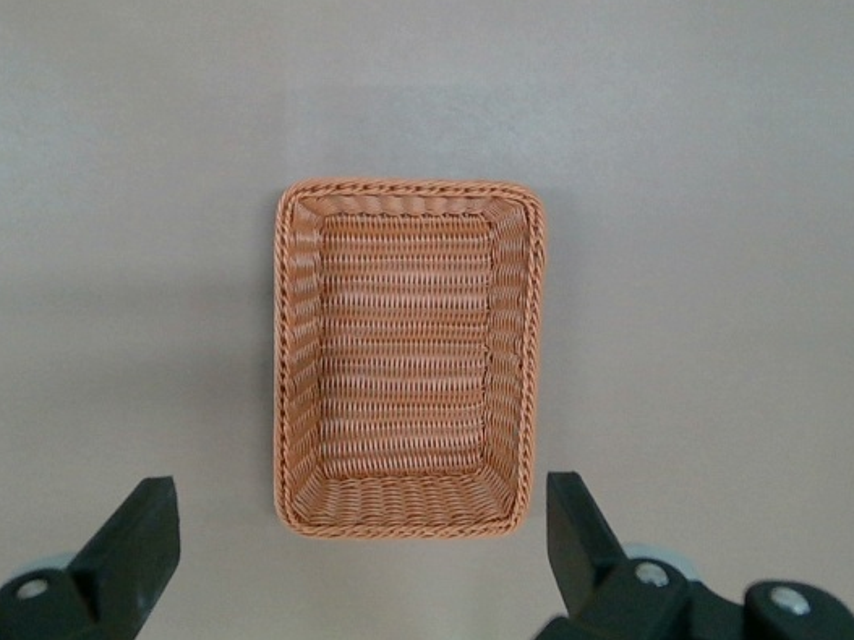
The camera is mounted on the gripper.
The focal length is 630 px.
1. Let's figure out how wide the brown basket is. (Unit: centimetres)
24.0 cm
